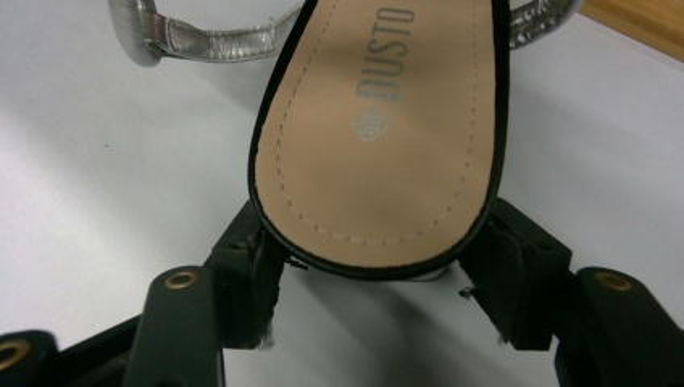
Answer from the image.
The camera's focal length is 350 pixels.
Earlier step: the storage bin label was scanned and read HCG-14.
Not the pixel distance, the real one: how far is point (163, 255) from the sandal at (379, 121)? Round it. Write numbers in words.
Nine centimetres.
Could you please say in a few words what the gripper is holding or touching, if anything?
The heel end of a sandal
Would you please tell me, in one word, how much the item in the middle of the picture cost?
Unknown
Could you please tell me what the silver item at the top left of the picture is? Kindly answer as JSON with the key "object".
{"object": "strap"}
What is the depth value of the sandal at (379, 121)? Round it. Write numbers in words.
Eight centimetres.
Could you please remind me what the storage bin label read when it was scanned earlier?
The storage bin label read HCG-14.
